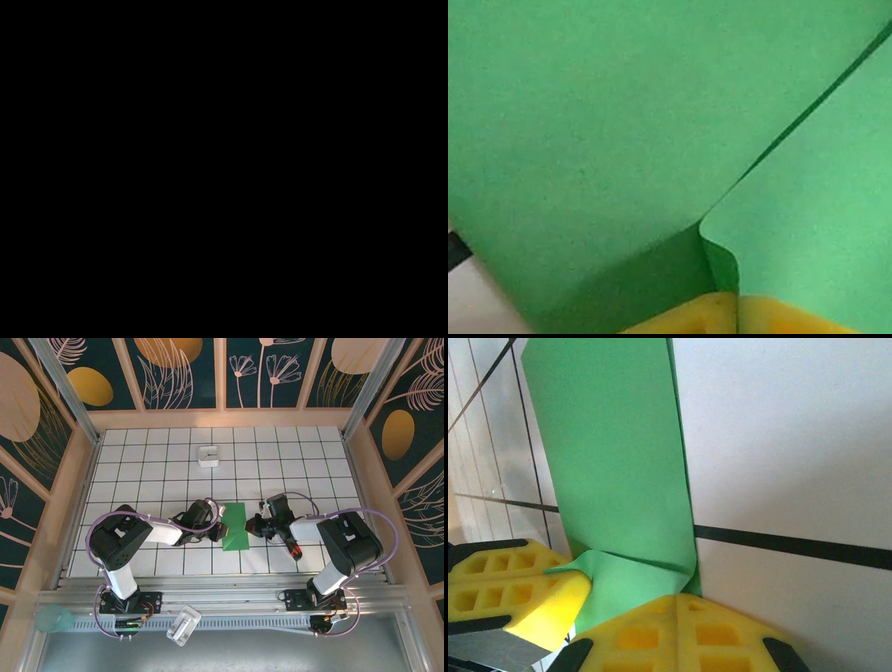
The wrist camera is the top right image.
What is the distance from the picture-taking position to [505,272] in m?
0.09

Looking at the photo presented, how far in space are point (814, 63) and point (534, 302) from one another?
0.193ft

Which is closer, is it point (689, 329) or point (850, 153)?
point (689, 329)

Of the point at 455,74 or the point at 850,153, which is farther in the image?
the point at 850,153

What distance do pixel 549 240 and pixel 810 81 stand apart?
0.05m

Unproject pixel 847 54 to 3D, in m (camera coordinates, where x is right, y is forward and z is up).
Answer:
(0.031, 0.114, 0.020)

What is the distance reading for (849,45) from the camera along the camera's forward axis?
0.11 meters

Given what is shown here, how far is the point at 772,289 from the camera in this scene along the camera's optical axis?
10.2cm

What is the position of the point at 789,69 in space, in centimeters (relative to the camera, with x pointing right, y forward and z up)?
(2.0, 10.9, 1.6)

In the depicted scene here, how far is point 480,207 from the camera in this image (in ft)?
0.29

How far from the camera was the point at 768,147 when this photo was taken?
106mm

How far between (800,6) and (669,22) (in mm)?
25

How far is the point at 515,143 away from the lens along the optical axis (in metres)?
0.09

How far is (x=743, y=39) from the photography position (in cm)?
10.6

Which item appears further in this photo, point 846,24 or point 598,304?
point 846,24

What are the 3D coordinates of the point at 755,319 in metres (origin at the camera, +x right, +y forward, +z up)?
(0.011, 0.084, -0.019)

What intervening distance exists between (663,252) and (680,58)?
0.095 feet

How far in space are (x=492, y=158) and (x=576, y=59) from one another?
0.059 ft

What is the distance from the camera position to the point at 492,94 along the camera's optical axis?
8.9 centimetres

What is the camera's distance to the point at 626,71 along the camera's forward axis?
97 millimetres
